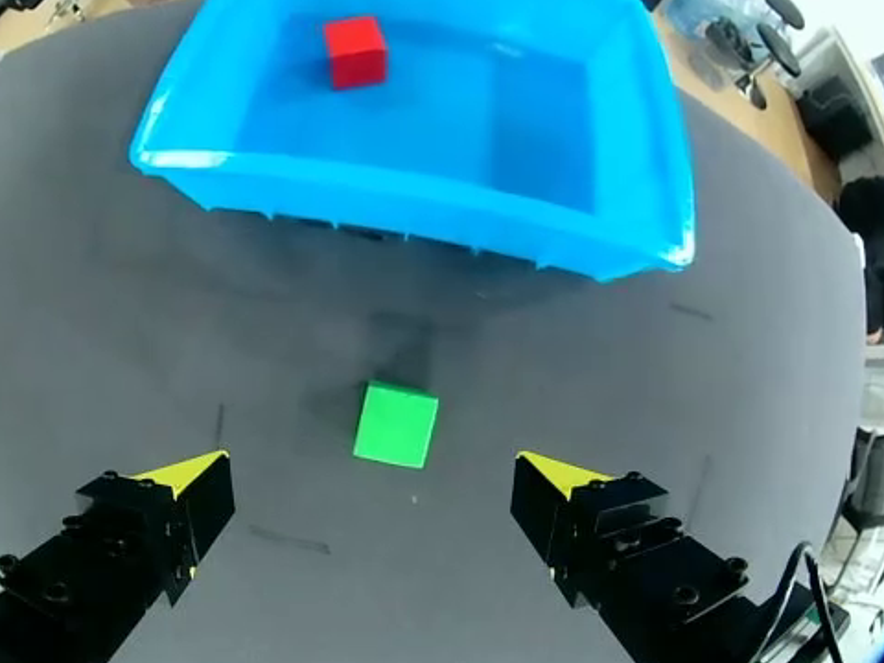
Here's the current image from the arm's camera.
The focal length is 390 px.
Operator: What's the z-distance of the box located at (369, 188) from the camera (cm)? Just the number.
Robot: 11.9
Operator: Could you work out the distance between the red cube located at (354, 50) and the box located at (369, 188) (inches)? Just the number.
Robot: 4.1
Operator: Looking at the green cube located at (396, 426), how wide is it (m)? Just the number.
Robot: 0.029
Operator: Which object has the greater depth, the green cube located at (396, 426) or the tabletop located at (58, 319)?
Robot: tabletop
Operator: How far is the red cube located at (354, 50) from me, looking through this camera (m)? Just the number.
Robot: 0.162
